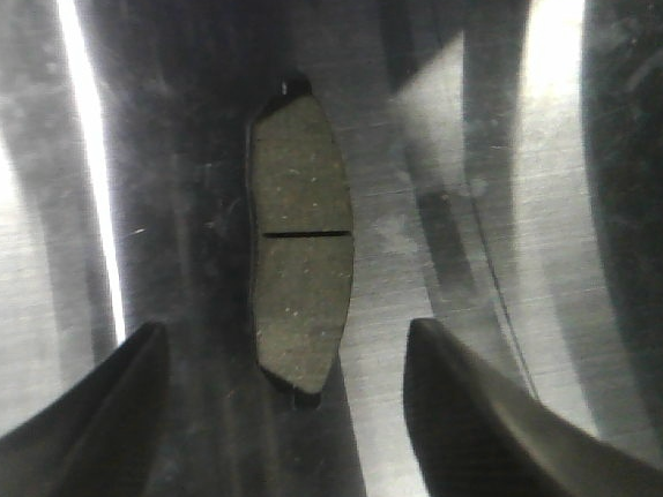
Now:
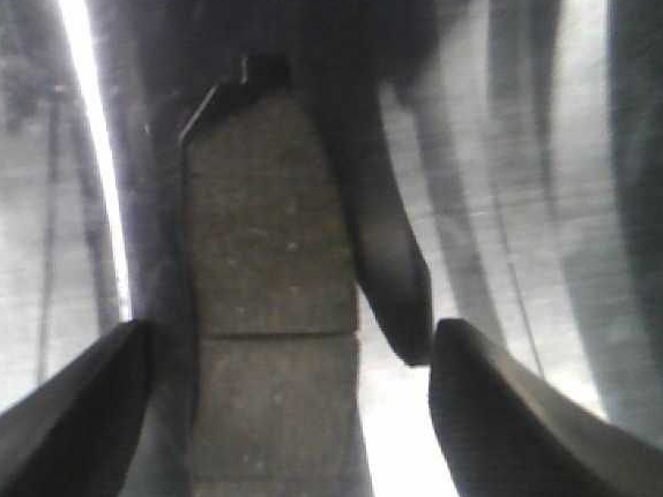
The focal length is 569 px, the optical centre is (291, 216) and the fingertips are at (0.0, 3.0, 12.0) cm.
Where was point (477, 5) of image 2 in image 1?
[451, 47]
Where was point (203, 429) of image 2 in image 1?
[261, 292]
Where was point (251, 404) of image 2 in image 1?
[290, 275]
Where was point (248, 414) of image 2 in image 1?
[289, 281]
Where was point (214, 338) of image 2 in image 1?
[268, 234]
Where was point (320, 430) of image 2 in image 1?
[332, 291]
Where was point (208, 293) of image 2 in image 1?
[265, 207]
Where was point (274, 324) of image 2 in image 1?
[303, 225]
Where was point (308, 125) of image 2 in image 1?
[321, 111]
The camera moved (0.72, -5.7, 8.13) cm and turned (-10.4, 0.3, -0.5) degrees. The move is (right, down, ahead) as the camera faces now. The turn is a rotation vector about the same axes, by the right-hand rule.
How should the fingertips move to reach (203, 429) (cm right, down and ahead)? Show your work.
Same point in image 1: (261, 292)
Lens distortion: small
Corrected for the turn = (261, 292) rotated by (10.4, -0.3, 0.5) degrees = (258, 188)
Disparity in y = 188 - 429 = -241 px
Pixels from centre = 188 - 216 = -28 px
Depth = (focal length * move down - pixels from centre * move ahead) / disparity = (569 * (-5.7) - (-28) * 8.13) / (-241) = (-3243.3 - (-227.64)) / (-241) = -3015.66 / (-241) = 12.5 cm
Right of the camera = (x - centre x) * depth / focal length = (203 - 291) * 12.5 / 569 = -1.9 cm
Down from the camera = (y - centre y) * depth / focal length = (429 - 216) * 12.5 / 569 = 4.7 cm
Offset = (right, down, depth) - fingertips = (-1.9, 4.7, 12.5) - (0.0, 3.0, 12.0) = (-1.9, 1.7, 0.5) cm
Between the fingers? maybe
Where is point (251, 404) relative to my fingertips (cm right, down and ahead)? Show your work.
Same point in image 1: (290, 275)
Lens distortion: small
Corrected for the turn = (290, 275) rotated by (10.4, -0.3, 0.5) degrees = (287, 171)
Disparity in y = 171 - 404 = -233 px
Pixels from centre = 171 - 216 = -45 px
Depth = (focal length * move down - pixels from centre * move ahead) / disparity = (569 * (-5.7) - (-45) * 8.13) / (-233) = (-3243.3 - (-365.85)) / (-233) = -2877.45 / (-233) = 12.3 cm
Right of the camera = (x - centre x) * depth / focal length = (251 - 291) * 12.3 / 569 = -0.9 cm
Down from the camera = (y - centre y) * depth / focal length = (404 - 216) * 12.3 / 569 = 4.1 cm
Offset = (right, down, depth) - fingertips = (-0.9, 4.1, 12.3) - (0.0, 3.0, 12.0) = (-0.9, 1.1, 0.3) cm
Between the fingers? maybe
